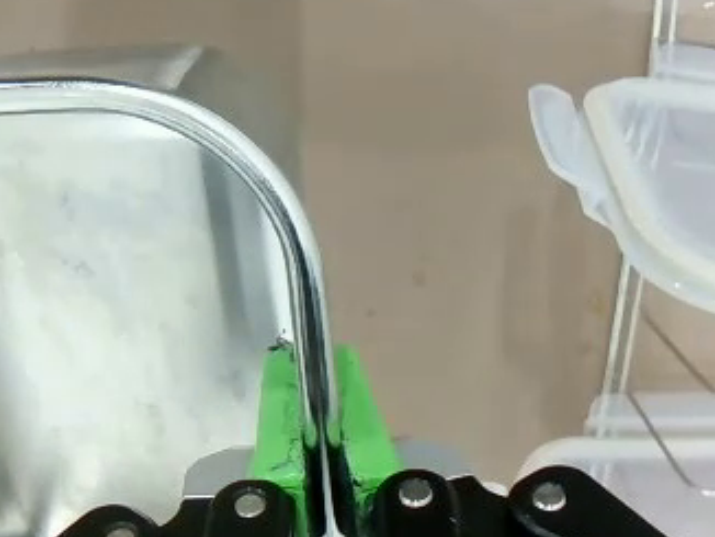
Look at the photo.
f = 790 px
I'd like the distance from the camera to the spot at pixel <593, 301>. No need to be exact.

approximately 34 centimetres

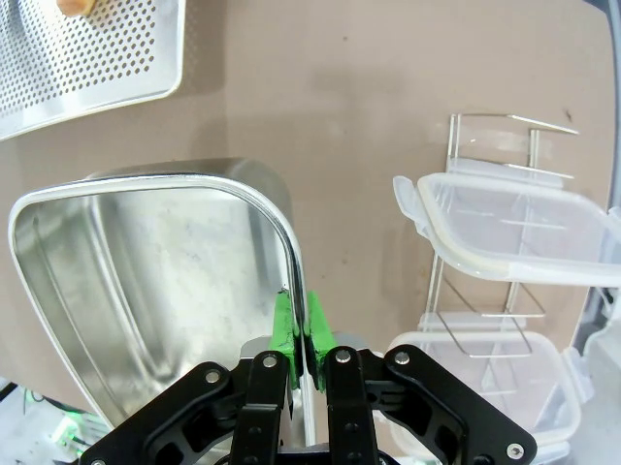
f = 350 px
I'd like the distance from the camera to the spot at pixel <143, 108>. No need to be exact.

approximately 31 centimetres

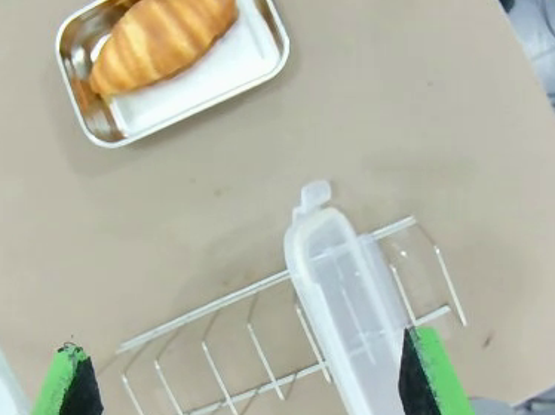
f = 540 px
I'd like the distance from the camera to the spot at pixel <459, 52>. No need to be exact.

approximately 45 centimetres

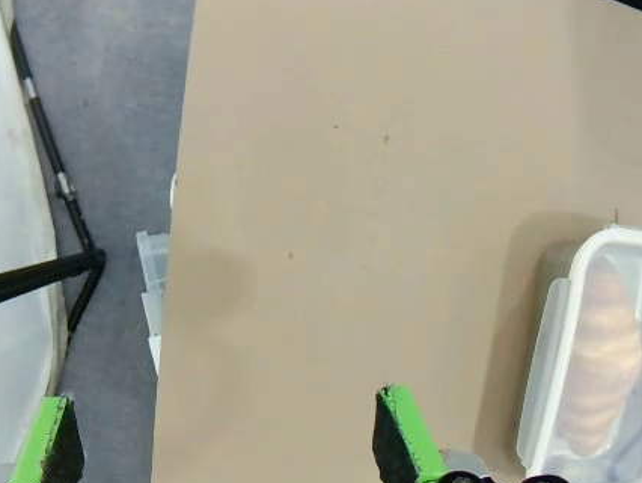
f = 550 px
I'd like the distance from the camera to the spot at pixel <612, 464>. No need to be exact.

approximately 39 centimetres

